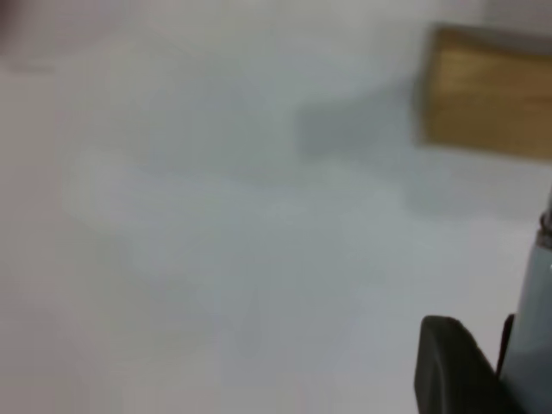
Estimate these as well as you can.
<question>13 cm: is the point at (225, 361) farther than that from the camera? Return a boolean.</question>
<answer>True</answer>
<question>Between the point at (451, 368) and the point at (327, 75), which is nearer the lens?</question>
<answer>The point at (451, 368).</answer>
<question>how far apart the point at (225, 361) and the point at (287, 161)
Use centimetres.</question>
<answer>12.7 cm.</answer>
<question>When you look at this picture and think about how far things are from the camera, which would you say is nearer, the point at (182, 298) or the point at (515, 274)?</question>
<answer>The point at (515, 274).</answer>
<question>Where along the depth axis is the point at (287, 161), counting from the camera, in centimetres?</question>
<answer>21.5 cm.</answer>
